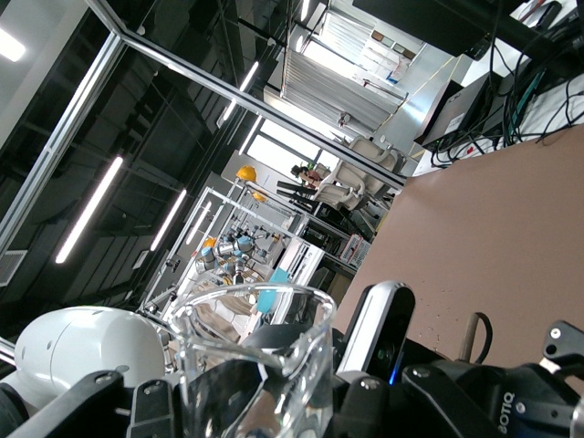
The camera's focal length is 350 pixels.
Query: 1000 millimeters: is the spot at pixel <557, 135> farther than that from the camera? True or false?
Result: false
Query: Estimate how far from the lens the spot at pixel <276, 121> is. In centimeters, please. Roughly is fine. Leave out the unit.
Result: 125
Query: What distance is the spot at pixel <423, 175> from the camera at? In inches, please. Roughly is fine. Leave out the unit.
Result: 44
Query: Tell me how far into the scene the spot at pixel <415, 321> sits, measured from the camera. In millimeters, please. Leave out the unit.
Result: 723
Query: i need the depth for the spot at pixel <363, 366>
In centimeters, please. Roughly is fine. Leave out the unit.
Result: 23
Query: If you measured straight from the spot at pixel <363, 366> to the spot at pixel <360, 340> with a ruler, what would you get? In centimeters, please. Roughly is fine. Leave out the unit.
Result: 2
